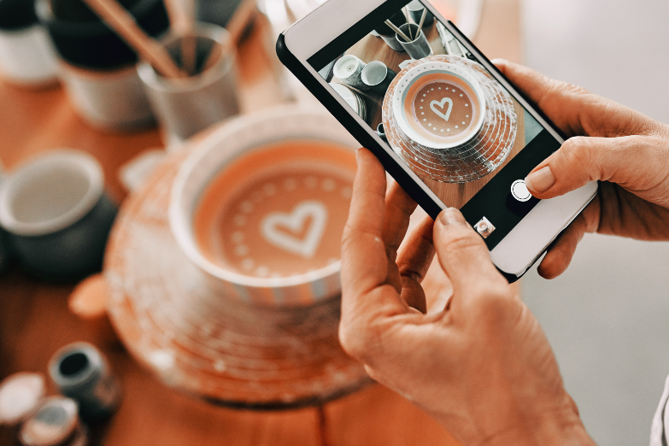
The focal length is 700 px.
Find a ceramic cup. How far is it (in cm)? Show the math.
Location: (267, 208)
Endpoints: (241, 302), (292, 110)
Apparent span = √((292 - 241)² + (302 - 110)²) = 199 px
Real span ≈ 11.2 cm
Depth = focal length × real span / apparent span = 700 × 11.2 / 199 = 39.4 cm
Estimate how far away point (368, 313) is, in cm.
29.4
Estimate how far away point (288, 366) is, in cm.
36.7
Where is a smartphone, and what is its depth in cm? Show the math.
Location: (433, 113)
Endpoints: (325, 2), (554, 238)
Apparent span = √((554 - 325)² + (238 - 2)²) = 329 px
Real span ≈ 15.2 cm
Depth = focal length × real span / apparent span = 700 × 15.2 / 329 = 32.3 cm
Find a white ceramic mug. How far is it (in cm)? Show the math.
Location: (108, 96)
Endpoints: (61, 74), (153, 117)
Apparent span = √((153 - 61)² + (117 - 74)²) = 102 px
Real span ≈ 7.2 cm
Depth = focal length × real span / apparent span = 700 × 7.2 / 102 = 49.4 cm
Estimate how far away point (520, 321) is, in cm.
28.4
